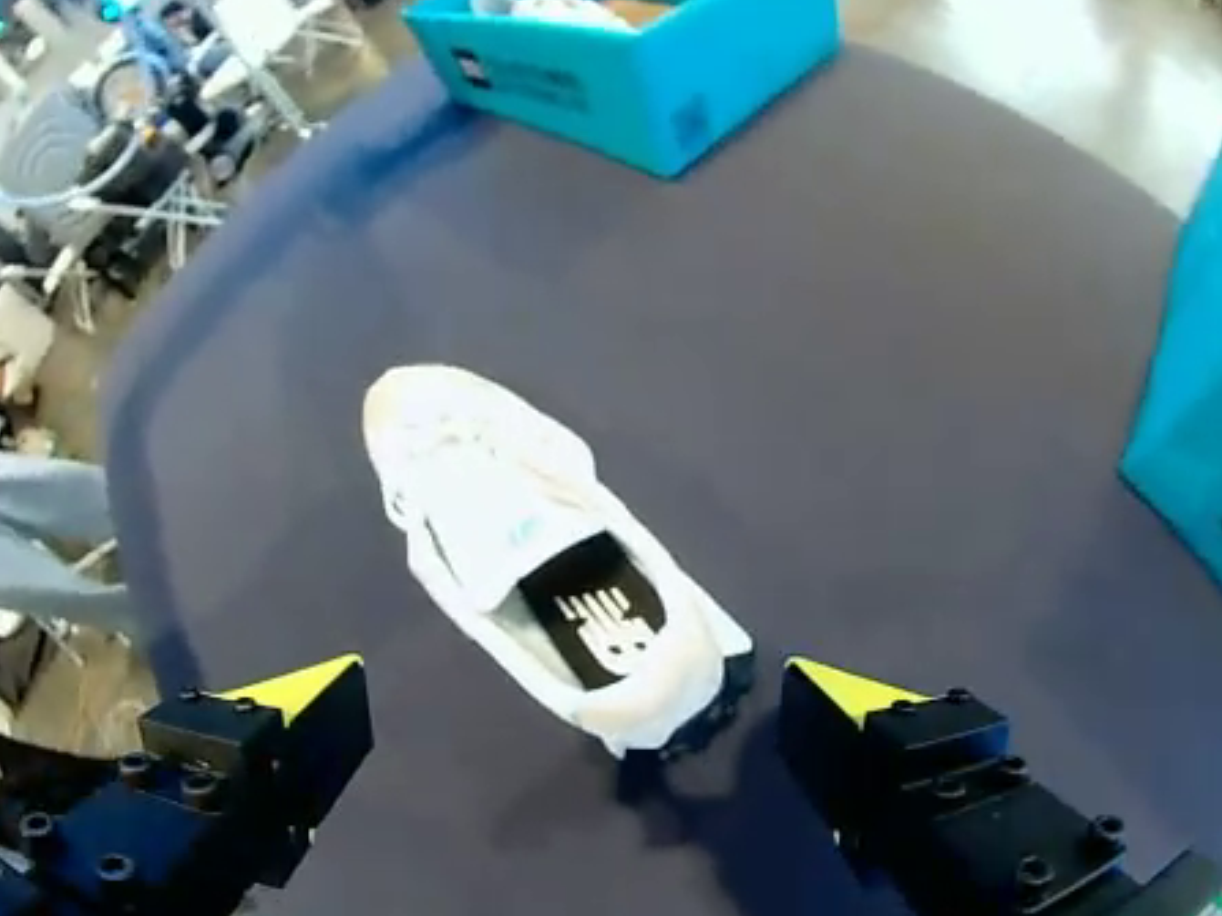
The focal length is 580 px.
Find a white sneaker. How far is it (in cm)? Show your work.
Pixel: (523, 545)
Endpoints: (460, 627), (613, 498)
Size in the image = sqrt((613 - 460)**2 + (627 - 498)**2) = 200 px
Real size ~ 9.0 cm
Depth = focal length * real size / size in the image = 580 * 9.0 / 200 = 26.1 cm
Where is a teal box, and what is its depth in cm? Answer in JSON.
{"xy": [657, 94], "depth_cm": 36.5}
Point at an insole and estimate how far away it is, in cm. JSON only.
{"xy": [589, 600], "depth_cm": 28.5}
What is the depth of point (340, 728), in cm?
9.9
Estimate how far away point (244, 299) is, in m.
0.572
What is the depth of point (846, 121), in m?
0.416
